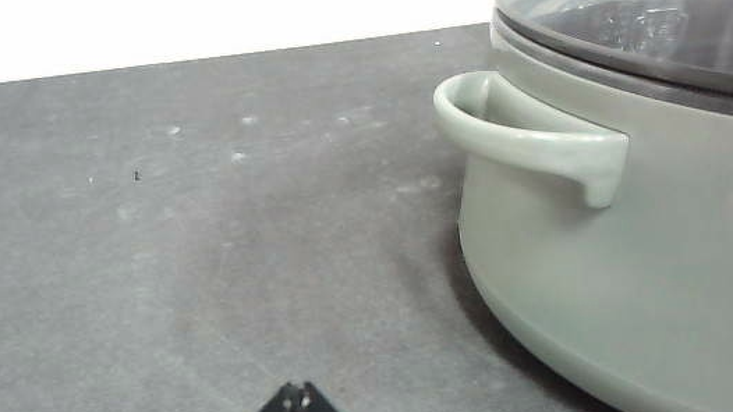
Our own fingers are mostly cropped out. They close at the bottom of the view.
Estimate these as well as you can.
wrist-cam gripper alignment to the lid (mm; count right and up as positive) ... [173, 87]
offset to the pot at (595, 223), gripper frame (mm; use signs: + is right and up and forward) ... [97, 15, 85]
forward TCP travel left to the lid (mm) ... 235
